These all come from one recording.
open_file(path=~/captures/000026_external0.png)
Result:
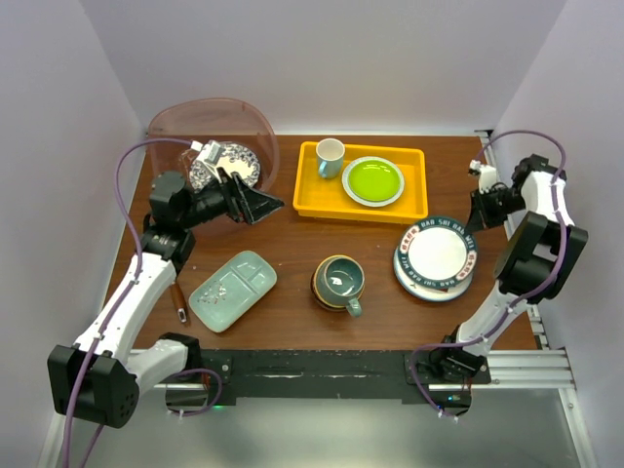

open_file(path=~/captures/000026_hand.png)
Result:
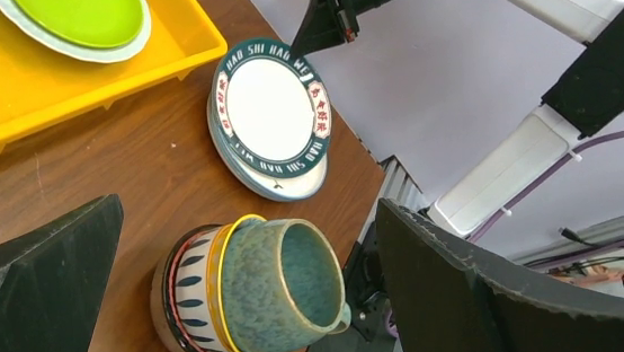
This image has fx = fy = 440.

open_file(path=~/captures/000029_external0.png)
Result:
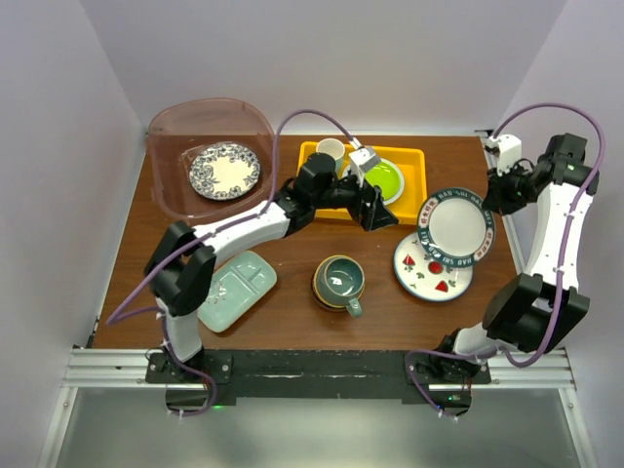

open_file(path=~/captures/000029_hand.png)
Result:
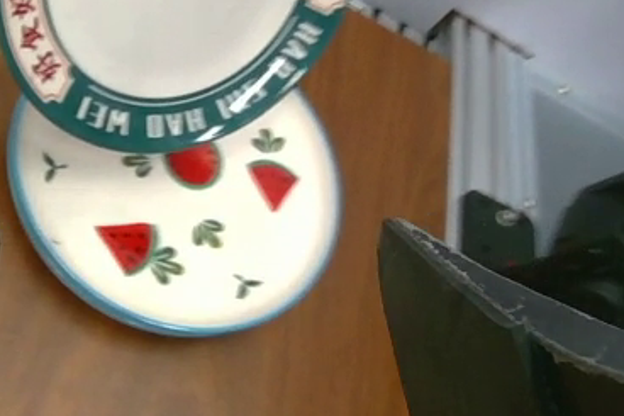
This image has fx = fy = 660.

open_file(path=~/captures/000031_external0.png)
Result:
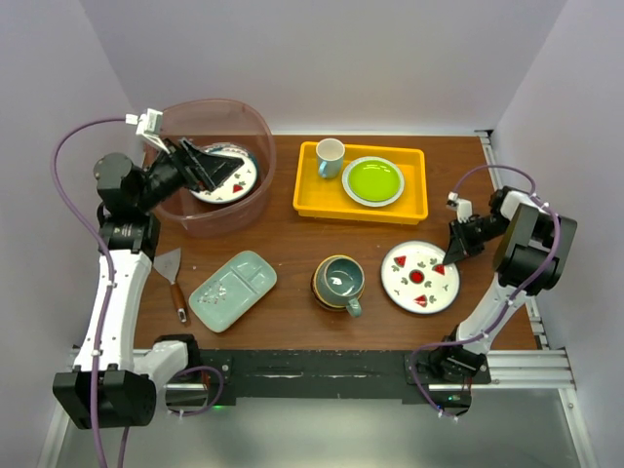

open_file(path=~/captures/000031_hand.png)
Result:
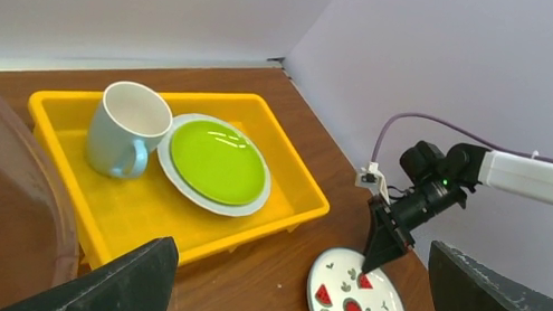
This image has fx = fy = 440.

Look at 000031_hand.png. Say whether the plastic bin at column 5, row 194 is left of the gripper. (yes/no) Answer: yes
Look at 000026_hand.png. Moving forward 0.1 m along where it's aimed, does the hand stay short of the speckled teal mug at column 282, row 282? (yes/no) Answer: no
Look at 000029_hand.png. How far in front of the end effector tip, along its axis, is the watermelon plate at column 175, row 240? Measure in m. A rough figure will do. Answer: about 0.13 m
